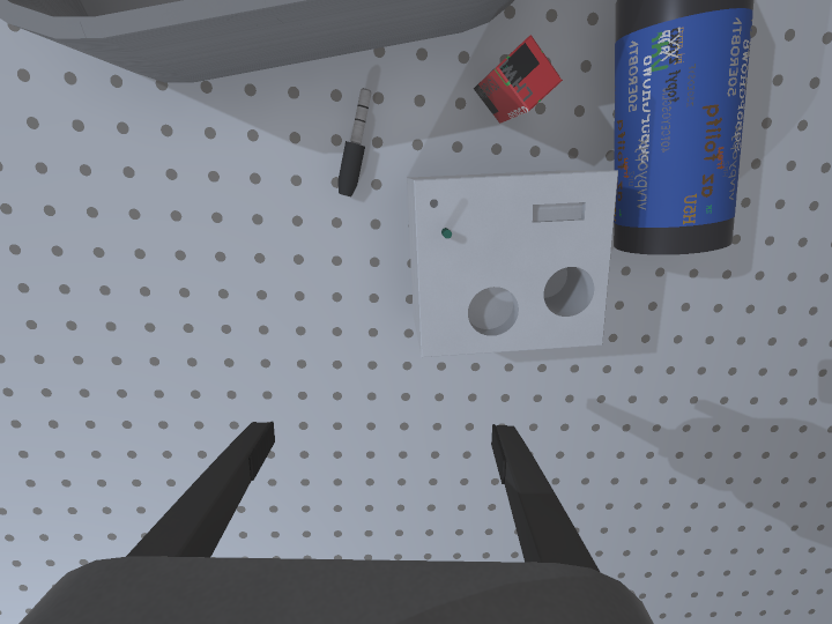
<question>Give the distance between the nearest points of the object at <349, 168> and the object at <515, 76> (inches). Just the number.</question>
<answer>2.3</answer>
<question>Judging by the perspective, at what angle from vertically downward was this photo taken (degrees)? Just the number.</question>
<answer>18</answer>
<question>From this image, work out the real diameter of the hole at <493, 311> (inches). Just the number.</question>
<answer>1.1</answer>
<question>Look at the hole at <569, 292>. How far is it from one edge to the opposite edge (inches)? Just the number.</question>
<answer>1.1</answer>
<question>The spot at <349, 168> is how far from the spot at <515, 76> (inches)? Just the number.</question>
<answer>4.1</answer>
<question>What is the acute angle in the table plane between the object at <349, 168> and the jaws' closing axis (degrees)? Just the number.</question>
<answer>76</answer>
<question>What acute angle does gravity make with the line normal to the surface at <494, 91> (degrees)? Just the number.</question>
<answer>90</answer>
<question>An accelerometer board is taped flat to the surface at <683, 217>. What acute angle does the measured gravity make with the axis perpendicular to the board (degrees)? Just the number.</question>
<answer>21</answer>
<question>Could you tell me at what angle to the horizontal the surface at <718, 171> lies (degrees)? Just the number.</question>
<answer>8</answer>
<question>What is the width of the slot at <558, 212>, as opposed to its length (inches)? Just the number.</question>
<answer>0.3</answer>
